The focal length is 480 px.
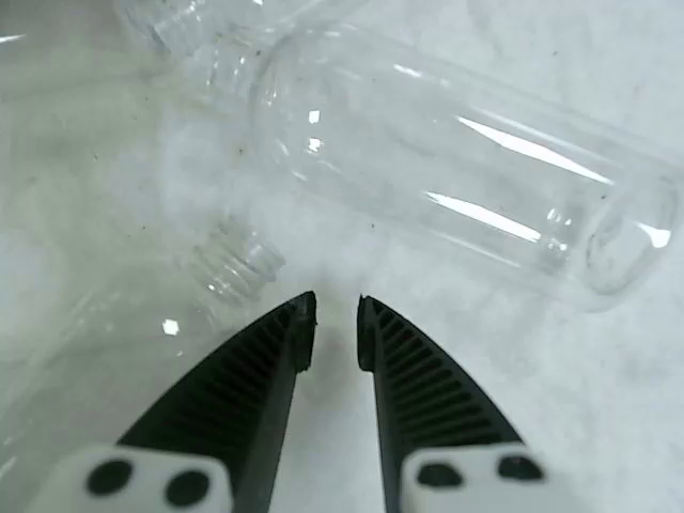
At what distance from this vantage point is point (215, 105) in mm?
151

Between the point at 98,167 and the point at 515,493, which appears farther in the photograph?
the point at 98,167

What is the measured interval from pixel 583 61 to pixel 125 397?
169 millimetres

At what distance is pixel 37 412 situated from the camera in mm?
146

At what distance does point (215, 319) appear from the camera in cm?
14.4

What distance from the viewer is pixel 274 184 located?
0.15 metres

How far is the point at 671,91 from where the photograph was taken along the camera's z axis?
0.14m

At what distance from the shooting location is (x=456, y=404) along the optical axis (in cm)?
9.4

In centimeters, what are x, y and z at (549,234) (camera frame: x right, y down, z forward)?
(6.3, -0.4, 14.5)

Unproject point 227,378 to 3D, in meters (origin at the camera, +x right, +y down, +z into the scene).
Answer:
(-0.022, 0.026, 0.098)

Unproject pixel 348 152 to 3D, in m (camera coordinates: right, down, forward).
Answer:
(0.004, -0.030, 0.148)

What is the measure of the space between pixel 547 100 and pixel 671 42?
4.2cm

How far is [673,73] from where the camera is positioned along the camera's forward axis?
0.479 feet

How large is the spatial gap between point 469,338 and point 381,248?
0.04 m

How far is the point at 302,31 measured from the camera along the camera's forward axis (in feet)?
0.50

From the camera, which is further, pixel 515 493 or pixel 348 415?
pixel 348 415

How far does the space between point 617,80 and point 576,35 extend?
18 millimetres

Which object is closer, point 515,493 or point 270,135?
point 515,493

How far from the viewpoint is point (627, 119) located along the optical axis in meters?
0.14

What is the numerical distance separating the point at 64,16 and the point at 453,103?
0.13 meters

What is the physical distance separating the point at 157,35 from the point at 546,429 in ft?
0.55
